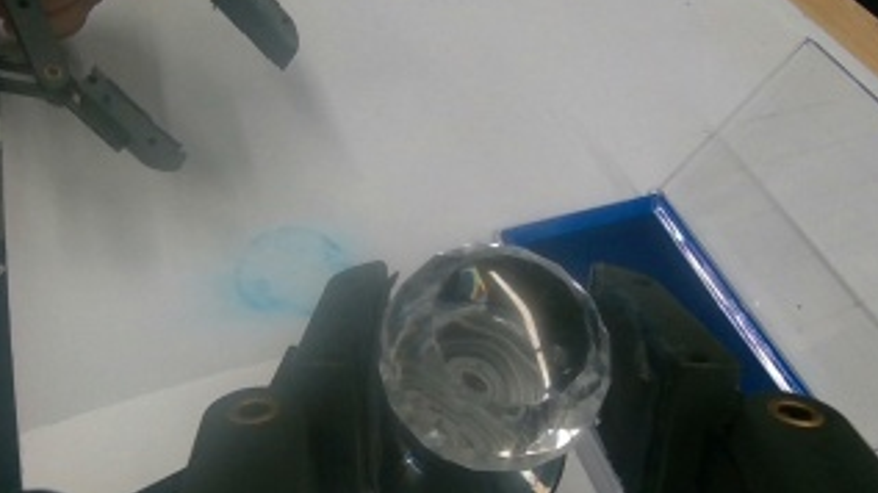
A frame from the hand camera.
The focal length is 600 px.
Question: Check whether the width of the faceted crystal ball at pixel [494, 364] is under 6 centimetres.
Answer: yes

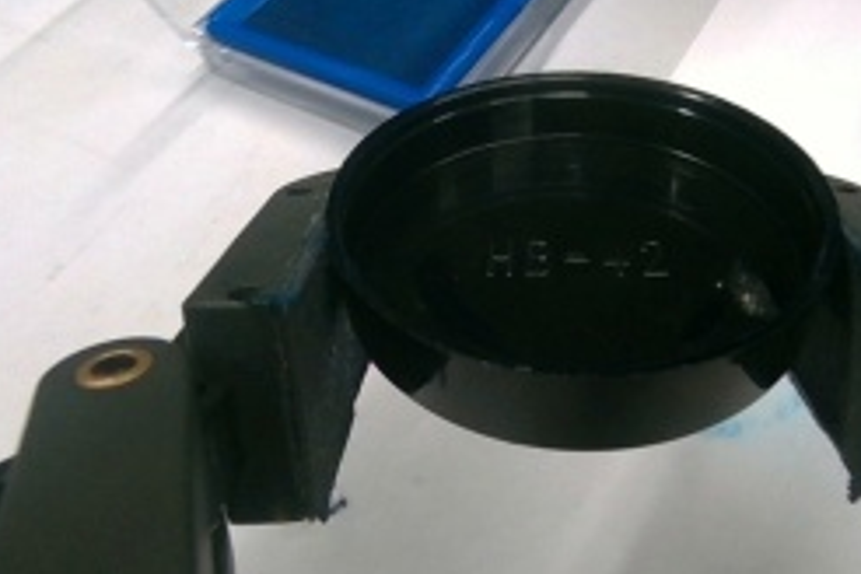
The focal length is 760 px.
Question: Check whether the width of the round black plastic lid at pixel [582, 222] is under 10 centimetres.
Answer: yes

